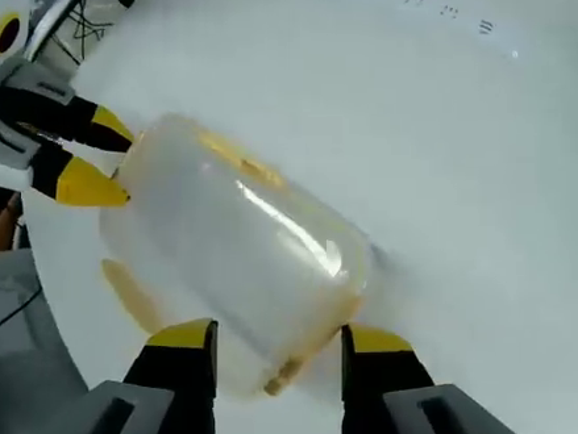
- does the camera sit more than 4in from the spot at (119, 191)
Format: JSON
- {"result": true}
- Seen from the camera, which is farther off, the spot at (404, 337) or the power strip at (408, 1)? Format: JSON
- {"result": "power strip at (408, 1)"}
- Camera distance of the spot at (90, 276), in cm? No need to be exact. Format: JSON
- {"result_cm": 26}
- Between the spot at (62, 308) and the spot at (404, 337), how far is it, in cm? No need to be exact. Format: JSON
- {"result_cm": 41}
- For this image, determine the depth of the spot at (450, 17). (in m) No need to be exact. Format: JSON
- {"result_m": 0.20}
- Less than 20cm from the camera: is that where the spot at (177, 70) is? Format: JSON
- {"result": false}
